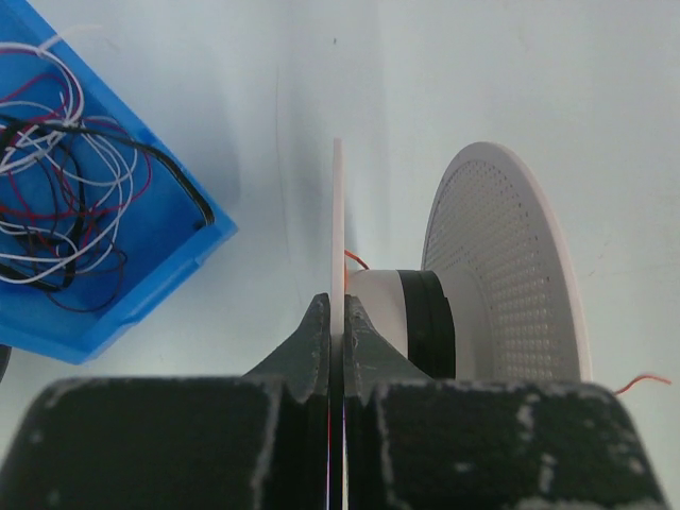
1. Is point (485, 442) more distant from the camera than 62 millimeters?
no
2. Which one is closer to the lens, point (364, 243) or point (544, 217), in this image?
point (544, 217)
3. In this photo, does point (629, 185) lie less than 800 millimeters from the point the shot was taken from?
yes
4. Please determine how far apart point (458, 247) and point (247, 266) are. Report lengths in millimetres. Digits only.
218
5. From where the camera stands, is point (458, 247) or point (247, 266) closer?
point (458, 247)
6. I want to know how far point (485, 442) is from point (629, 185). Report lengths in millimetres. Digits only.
502
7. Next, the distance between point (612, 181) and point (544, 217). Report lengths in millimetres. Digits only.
374
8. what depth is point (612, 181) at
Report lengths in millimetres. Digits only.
427
